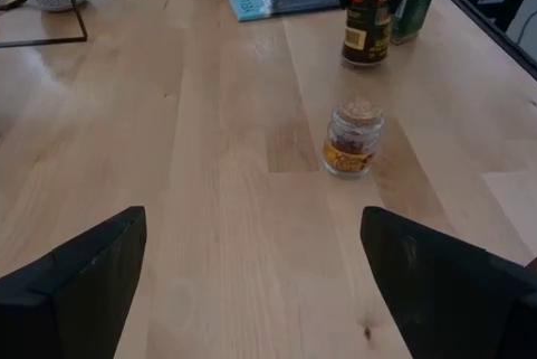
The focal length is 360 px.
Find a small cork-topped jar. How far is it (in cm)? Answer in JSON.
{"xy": [355, 129], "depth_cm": 26.3}
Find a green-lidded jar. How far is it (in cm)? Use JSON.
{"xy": [410, 16], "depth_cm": 41.6}
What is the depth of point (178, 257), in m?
0.25
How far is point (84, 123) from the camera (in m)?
0.36
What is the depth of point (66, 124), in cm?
36.3
